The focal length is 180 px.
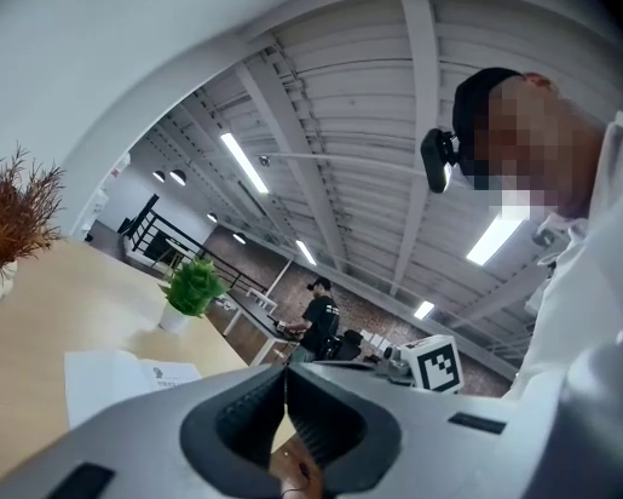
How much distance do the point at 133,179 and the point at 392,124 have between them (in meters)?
5.54

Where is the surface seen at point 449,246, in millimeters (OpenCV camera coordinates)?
(2031, -90, 2441)

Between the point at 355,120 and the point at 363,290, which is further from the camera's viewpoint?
the point at 363,290

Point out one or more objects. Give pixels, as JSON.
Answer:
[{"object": "book", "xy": [125, 380]}]

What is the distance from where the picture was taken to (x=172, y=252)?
2.83 m

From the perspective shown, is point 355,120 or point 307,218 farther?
point 307,218

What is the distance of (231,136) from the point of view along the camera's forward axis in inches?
81.80

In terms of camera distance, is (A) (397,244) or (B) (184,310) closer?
(B) (184,310)

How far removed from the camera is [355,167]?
7.779 feet

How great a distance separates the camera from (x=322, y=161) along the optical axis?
2.57 m

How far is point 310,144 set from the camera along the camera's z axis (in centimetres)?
237.2

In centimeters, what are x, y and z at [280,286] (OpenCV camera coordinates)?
(-80.3, 94.9, 459.2)

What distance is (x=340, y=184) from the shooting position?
2.78 meters

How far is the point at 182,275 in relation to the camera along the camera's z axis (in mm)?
502

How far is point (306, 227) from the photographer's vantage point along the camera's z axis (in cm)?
443.6

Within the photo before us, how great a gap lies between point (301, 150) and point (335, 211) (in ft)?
4.48

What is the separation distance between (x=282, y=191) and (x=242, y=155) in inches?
58.72

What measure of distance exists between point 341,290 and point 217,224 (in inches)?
157.97
